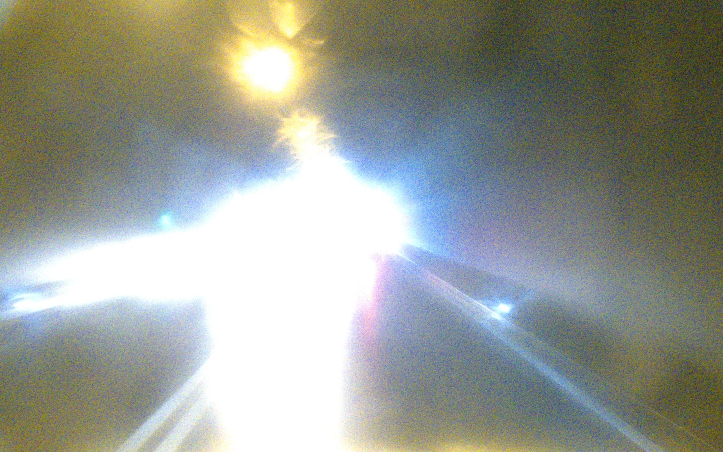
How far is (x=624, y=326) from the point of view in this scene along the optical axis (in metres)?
7.98

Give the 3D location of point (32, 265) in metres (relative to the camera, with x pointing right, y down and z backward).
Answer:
(-6.68, 0.77, -12.96)

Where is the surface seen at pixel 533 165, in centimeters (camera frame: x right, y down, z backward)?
(361, -120, -1330)

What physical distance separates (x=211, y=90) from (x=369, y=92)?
4414mm

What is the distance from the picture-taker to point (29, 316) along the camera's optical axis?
976 centimetres

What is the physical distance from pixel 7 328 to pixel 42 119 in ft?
18.6

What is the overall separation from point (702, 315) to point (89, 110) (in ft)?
45.6

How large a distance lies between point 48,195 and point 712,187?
1268cm

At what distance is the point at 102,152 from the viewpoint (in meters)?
16.8

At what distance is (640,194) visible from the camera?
8.29m

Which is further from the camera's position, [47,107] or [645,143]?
[47,107]

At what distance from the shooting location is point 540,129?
12.5 m

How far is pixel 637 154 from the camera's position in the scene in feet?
28.0

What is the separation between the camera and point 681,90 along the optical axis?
702 cm

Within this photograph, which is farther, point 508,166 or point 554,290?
point 508,166

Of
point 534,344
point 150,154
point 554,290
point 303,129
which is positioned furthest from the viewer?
point 303,129

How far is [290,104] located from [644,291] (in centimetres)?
1429

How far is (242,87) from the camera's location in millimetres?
17650

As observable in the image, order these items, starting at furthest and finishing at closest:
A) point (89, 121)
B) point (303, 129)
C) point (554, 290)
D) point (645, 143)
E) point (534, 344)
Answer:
point (303, 129)
point (89, 121)
point (554, 290)
point (645, 143)
point (534, 344)

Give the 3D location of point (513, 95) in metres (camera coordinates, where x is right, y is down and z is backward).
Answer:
(3.16, -2.57, -13.08)

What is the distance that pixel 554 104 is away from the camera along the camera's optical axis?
37.1 feet

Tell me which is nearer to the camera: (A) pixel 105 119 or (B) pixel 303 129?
(A) pixel 105 119

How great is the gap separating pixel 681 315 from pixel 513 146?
7.88 m
